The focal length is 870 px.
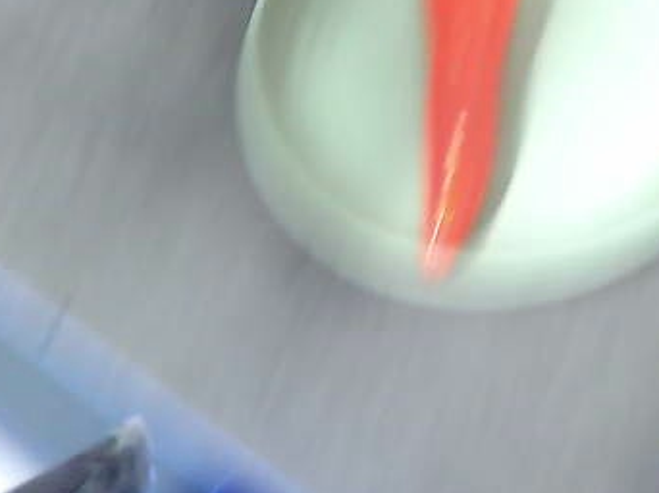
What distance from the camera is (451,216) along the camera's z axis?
1.016 ft

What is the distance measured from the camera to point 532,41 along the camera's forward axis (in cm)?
34.2

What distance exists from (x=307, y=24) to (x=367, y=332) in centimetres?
13.9

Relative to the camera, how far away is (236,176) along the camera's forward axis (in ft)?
1.189

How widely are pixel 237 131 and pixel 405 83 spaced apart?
0.238ft

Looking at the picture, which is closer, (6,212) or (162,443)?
(162,443)

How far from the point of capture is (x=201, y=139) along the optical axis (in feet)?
1.223

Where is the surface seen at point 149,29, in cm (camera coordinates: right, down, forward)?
(-7.9, -9.6, 40.0)

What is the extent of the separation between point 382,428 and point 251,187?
11.3 cm

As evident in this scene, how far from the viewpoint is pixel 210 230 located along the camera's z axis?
0.357m

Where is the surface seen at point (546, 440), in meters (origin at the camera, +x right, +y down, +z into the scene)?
(0.074, 0.067, 0.291)

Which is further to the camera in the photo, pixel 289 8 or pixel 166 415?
pixel 289 8

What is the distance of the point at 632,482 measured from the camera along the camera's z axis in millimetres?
278

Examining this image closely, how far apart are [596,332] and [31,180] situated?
0.808ft

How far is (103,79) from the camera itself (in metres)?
0.398

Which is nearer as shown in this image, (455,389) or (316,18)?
(455,389)

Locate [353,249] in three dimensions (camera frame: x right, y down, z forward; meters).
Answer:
(0.009, 0.001, 0.336)

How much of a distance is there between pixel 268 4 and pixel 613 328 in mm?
201

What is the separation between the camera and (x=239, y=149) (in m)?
0.366

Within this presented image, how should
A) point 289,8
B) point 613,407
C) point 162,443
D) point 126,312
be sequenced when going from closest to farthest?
point 613,407 < point 162,443 < point 126,312 < point 289,8

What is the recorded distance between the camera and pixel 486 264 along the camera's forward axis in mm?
314

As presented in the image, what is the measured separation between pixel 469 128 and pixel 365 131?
0.175 ft

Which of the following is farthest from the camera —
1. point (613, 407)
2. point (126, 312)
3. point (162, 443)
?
point (126, 312)
